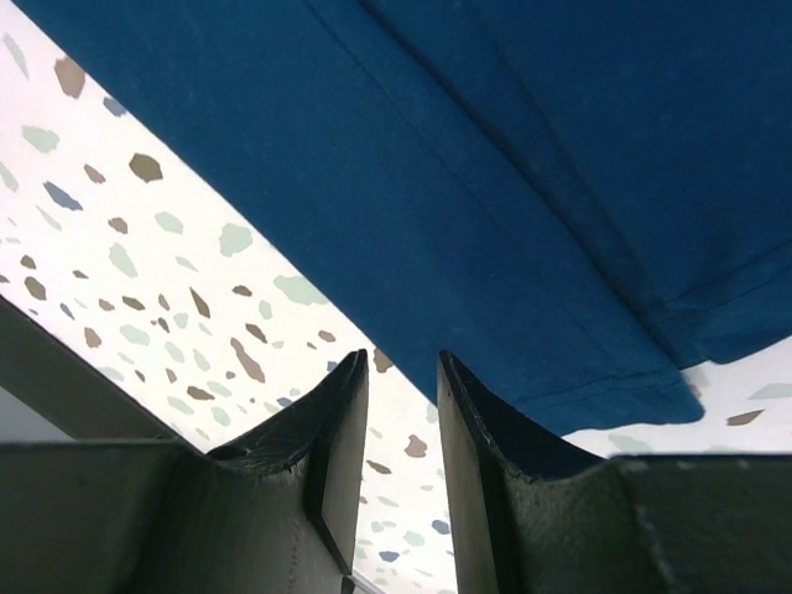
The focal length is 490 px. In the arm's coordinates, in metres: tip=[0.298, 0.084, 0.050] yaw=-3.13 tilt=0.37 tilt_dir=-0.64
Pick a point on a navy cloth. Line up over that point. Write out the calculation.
Navy cloth: at (496, 178)
Spot straight below the gripper: (435, 286)
Offset right in the image ≈ 0.018 m
Offset up in the image ≈ 0.046 m
Image right, in the arm's axes = (cos(yaw), sin(yaw)) = (cos(-3.13), sin(-3.13)) = (-1.000, -0.012)
Image up, in the arm's axes = (-sin(yaw), cos(yaw)) = (0.012, -1.000)
Move = offset right × image right + offset up × image up = 0.018 × (-1.000, -0.012) + 0.046 × (0.012, -1.000) = (-0.017, -0.046) m
Goal = tip + move = (0.298, 0.084) + (-0.017, -0.046) = (0.281, 0.038) m
Length of the move = √((-0.017)² + (-0.046)²) = 0.049 m
Lined up before the move (within 0.02 m)? 0.049 ≥ 0.02, so no
